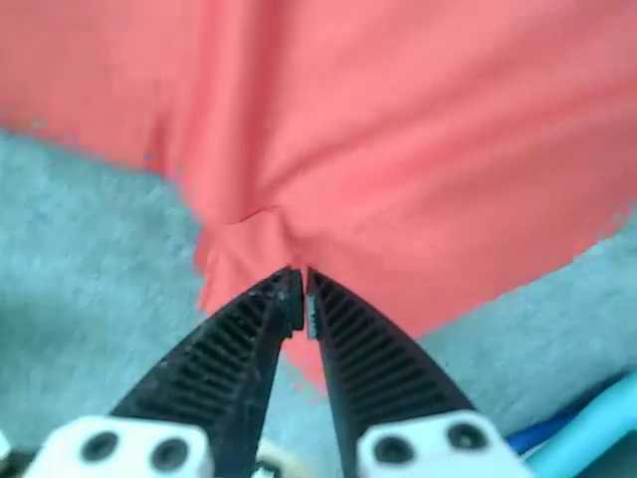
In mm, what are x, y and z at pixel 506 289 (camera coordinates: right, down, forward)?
(89, 26, 208)

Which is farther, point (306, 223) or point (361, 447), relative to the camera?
point (306, 223)

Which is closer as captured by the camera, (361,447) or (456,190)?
(361,447)

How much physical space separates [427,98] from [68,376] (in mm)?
240

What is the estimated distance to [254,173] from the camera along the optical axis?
0.631 ft

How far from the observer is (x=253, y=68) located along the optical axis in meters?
0.173

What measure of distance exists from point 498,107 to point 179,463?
160mm

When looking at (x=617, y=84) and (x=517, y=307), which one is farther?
(x=517, y=307)

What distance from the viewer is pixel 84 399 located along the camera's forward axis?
264mm

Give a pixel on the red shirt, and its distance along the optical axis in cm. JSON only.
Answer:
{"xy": [398, 129], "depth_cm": 17.9}

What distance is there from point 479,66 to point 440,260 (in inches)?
3.25

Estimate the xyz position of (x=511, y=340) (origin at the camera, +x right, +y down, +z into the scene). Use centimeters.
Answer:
(9.7, 5.3, 22.2)

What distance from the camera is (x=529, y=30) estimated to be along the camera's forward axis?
0.526ft

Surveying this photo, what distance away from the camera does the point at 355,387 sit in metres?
0.090

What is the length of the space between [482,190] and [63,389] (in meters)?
0.251

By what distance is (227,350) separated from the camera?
100 millimetres

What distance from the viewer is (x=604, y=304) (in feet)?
0.687

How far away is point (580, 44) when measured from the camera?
161mm
